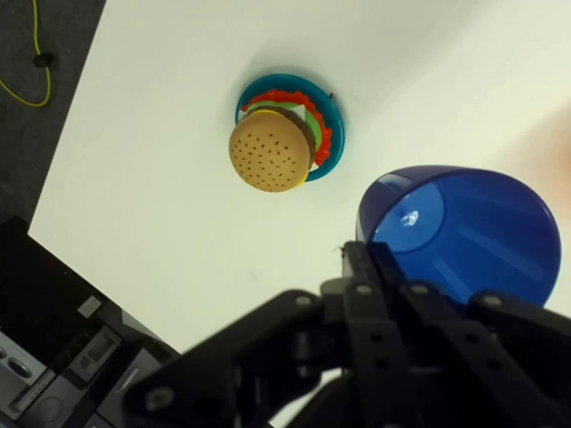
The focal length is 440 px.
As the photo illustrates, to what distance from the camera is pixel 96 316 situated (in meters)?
2.155

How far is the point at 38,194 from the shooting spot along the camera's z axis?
6.191 ft

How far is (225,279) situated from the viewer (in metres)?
0.533

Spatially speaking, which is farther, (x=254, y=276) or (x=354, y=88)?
(x=254, y=276)

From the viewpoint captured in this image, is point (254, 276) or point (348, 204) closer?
point (348, 204)

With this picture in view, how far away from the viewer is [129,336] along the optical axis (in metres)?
2.378

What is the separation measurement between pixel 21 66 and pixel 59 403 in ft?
5.584

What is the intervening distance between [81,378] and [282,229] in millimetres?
2286

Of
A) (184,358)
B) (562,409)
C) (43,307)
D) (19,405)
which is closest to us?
(562,409)

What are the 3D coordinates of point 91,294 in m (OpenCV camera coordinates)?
(-0.923, 0.384, 2.071)

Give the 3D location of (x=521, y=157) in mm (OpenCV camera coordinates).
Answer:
(175, -42, 324)

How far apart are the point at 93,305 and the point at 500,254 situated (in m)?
2.188

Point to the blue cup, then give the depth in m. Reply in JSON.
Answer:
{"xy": [478, 226], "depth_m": 0.197}

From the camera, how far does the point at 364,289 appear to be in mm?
127

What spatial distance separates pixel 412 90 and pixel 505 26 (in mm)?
70

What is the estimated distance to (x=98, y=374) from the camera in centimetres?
230.8

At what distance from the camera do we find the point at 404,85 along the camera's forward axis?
325mm

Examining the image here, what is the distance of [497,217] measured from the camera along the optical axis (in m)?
0.188
